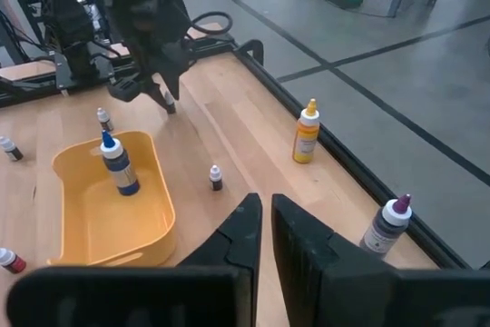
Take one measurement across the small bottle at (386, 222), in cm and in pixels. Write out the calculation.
Physical size ~ 3.3 cm
Endpoints: (376, 214), (400, 233)
Size in pixels = sqrt((400 - 376)**2 + (233 - 214)**2) = 31 px
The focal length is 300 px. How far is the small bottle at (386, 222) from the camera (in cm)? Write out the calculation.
Depth = focal length * physical size / size in pixels = 300 * 3.3 / 31 = 31.9 cm
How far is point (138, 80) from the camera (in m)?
0.506
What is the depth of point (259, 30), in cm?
285.2
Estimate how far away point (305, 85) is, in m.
2.144
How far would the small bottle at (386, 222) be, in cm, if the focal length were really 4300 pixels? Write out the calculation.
Depth = focal length * physical size / size in pixels = 4300 * 3.3 / 31 = 457.7 cm
